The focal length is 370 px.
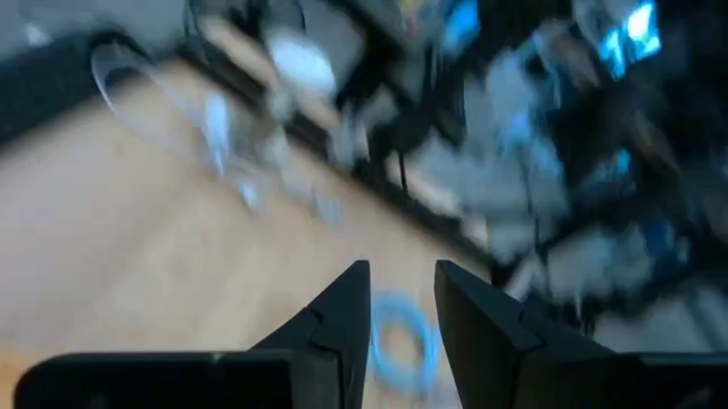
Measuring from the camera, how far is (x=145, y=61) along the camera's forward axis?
52.0 cm

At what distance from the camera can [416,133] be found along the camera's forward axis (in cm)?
62.1

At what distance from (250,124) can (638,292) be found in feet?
2.75

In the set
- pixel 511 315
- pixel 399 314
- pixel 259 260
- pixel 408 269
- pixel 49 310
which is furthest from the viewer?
pixel 408 269

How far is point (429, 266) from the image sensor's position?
67.9 cm

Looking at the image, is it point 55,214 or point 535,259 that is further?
point 535,259

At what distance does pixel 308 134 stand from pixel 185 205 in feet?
0.89

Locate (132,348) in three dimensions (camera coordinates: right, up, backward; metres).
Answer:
(-0.215, -0.129, -0.334)

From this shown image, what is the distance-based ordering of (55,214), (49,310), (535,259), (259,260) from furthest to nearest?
(535,259) > (259,260) > (55,214) > (49,310)

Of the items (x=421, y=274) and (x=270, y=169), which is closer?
(x=270, y=169)

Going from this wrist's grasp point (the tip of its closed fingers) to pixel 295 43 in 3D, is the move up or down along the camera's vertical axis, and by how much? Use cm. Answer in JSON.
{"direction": "up", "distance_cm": 24.1}

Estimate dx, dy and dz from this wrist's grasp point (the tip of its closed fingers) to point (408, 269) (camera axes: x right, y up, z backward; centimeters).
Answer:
(6.2, -8.8, -52.9)

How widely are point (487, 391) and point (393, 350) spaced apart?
0.48m

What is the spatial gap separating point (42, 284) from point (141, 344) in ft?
0.32

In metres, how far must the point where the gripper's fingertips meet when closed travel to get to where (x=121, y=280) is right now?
0.36

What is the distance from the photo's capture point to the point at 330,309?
0.07 m

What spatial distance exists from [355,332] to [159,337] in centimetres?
35.8

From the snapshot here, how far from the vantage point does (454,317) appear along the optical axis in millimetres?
87

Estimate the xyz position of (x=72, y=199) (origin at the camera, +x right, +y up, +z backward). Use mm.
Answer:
(-303, 9, -374)

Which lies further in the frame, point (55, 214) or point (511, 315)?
point (55, 214)

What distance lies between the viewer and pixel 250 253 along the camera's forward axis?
0.47 meters

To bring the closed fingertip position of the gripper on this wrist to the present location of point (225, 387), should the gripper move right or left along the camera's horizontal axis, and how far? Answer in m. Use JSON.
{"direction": "left", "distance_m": 0.024}

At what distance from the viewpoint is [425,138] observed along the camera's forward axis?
62.7 cm

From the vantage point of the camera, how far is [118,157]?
16.91 inches

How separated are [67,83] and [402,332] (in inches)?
21.11

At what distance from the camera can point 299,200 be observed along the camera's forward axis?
1.875ft

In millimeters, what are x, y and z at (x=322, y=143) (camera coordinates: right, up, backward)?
(-80, 117, -665)
